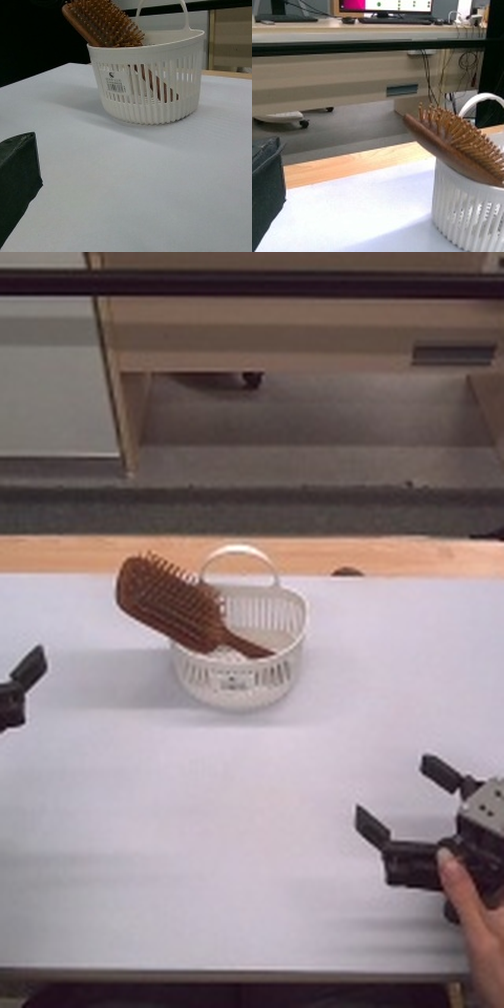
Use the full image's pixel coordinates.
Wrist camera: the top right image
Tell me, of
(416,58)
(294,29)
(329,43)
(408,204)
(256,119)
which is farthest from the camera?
(256,119)

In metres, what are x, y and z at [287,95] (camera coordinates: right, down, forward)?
(-0.454, -0.156, 1.387)

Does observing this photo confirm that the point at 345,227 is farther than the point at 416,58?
No

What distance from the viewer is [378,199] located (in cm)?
38.6

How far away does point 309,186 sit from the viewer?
406 mm

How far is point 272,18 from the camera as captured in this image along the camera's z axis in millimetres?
1421

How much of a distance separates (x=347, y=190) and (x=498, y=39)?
1259 mm

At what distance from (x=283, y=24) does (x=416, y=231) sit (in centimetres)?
128.5

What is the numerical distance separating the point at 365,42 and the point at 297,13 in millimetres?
940

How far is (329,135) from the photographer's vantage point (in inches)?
73.74

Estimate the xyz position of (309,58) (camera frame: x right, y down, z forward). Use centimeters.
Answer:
(-33.4, -32.8, 133.9)

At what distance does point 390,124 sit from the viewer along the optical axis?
2.075m

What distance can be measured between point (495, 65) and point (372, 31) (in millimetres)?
681

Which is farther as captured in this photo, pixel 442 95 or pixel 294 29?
pixel 442 95

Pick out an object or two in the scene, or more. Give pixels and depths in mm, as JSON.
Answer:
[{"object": "hairbrush", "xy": [460, 144], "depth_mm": 238}, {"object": "basket", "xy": [485, 218], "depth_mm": 274}]

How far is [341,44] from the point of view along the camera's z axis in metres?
1.060

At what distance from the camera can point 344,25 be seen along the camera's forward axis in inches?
54.65

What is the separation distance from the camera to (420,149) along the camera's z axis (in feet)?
1.796
